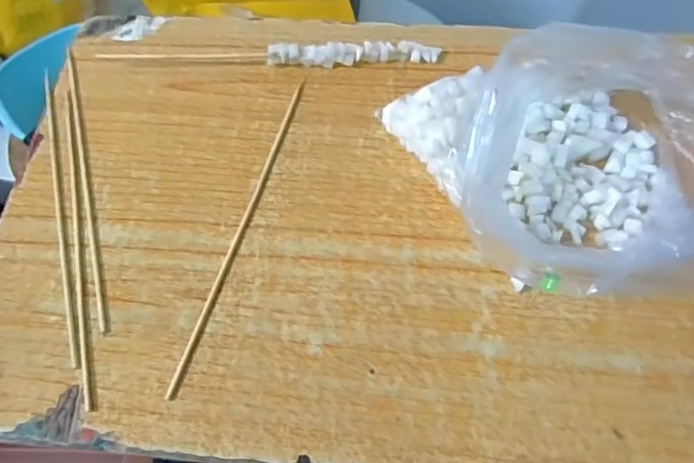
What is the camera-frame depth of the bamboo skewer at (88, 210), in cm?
44.4
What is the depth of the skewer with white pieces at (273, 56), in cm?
49.2
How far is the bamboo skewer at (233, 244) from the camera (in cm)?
42.2
